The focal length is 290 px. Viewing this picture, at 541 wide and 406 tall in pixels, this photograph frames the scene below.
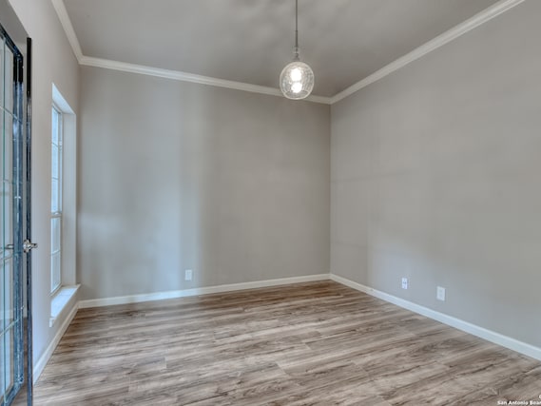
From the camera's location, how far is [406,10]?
246 centimetres

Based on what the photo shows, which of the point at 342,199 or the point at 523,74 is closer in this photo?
the point at 523,74

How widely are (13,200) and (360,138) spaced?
362 centimetres

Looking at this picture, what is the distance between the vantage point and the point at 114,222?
3405 millimetres

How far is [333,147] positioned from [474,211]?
2288mm

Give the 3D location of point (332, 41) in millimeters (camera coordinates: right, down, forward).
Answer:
(626, -1634, 2934)

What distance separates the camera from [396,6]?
2406 millimetres

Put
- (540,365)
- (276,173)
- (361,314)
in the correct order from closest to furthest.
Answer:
(540,365) < (361,314) < (276,173)

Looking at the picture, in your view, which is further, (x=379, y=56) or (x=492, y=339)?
(x=379, y=56)

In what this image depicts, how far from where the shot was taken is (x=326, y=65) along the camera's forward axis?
3439mm

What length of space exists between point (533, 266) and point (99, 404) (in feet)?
10.3

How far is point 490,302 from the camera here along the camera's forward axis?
97.4 inches

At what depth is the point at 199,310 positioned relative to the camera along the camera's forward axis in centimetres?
324

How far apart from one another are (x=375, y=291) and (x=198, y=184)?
2650 millimetres

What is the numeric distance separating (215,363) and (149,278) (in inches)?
69.2

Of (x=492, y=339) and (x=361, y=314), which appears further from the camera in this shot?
(x=361, y=314)

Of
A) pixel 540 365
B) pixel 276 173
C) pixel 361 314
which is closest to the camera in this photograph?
pixel 540 365

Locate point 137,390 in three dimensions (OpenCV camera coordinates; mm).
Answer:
(-843, 1188, 1860)

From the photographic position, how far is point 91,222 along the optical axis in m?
3.32

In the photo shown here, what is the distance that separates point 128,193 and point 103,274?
96 cm

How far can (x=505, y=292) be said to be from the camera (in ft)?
7.78

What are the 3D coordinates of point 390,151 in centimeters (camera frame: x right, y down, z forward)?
(144, -62, 348)

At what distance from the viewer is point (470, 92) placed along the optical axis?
8.61ft
